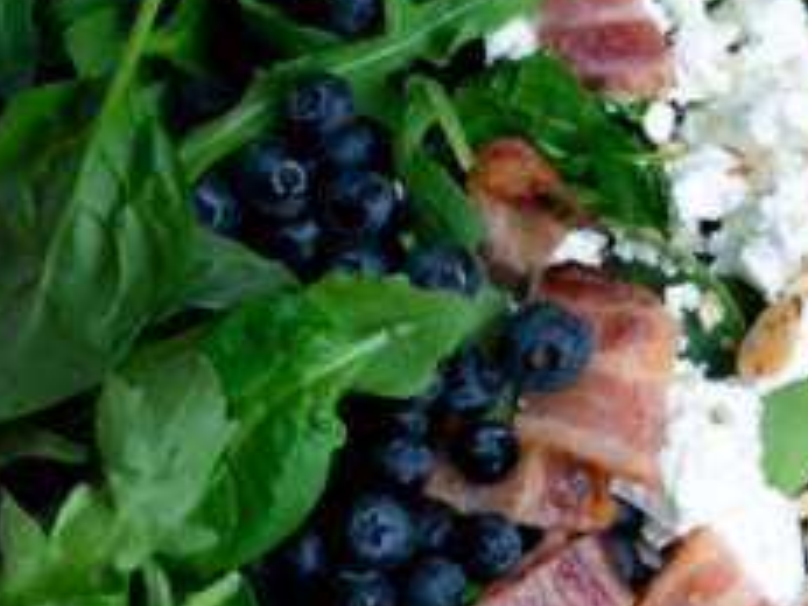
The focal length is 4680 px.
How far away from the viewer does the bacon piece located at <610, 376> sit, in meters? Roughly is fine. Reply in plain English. Relative to the camera, the bacon piece located at <610, 376> sits at a depth of 0.82 m.
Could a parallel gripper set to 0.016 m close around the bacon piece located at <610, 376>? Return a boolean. false
